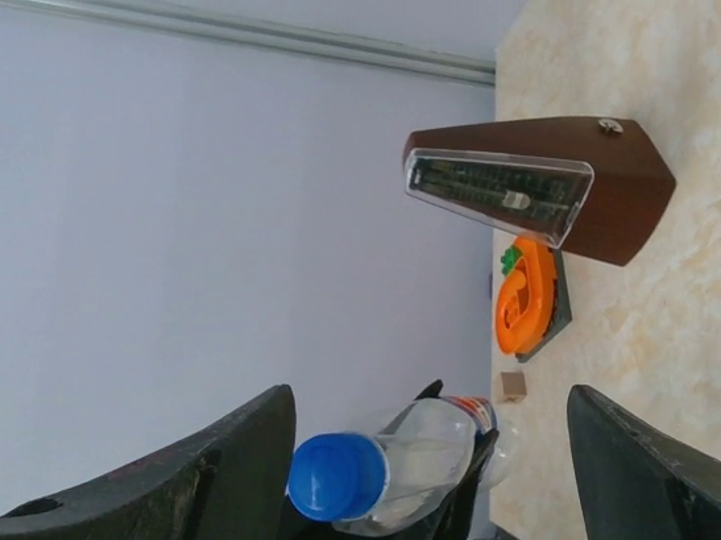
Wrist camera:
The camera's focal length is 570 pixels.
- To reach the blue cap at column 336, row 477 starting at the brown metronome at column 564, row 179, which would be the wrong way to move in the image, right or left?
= right
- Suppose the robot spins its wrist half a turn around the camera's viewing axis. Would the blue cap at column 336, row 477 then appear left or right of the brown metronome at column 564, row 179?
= right
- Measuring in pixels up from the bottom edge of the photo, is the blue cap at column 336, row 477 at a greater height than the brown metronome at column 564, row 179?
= no
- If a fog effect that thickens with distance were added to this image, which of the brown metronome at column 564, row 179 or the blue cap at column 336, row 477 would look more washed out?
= the brown metronome
